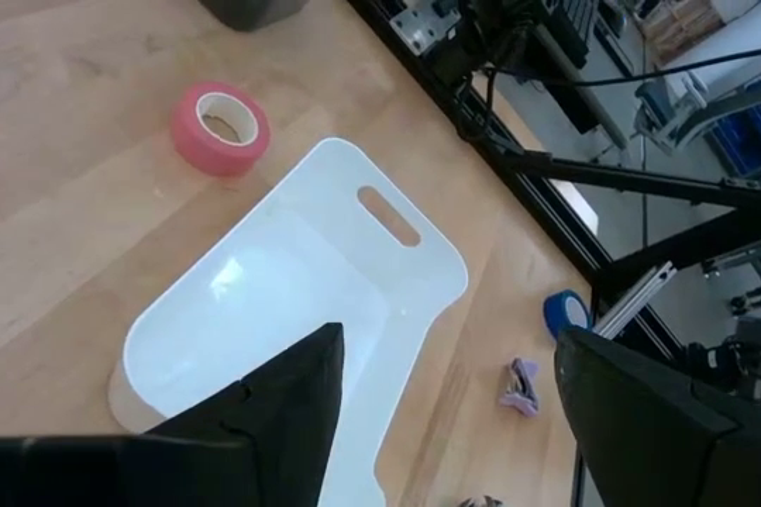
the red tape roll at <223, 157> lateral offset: 13.1 centimetres left
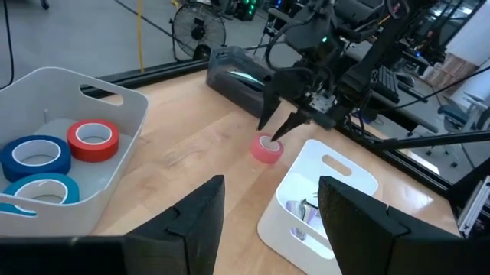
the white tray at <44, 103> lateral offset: 28.5 centimetres left
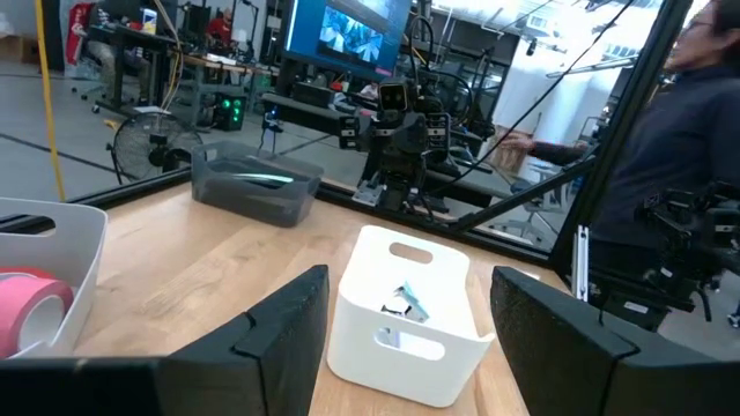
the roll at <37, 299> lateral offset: 23.1 centimetres left
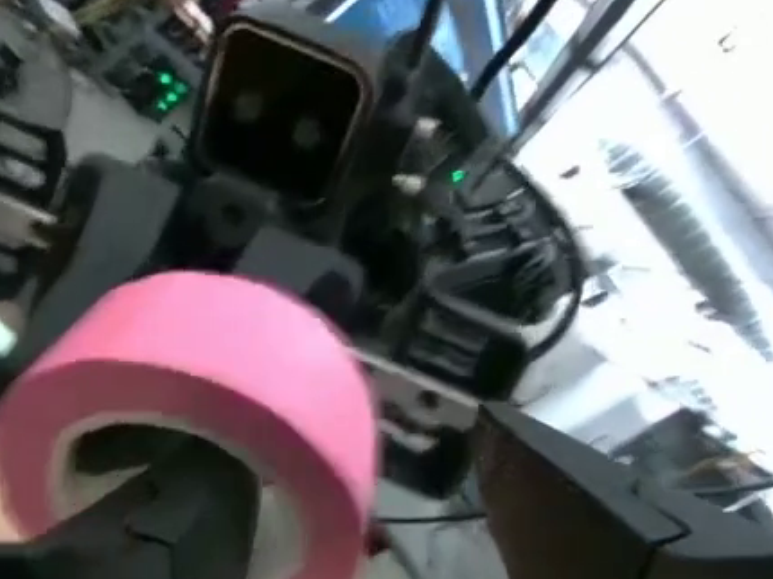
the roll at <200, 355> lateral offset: 2.5 centimetres left
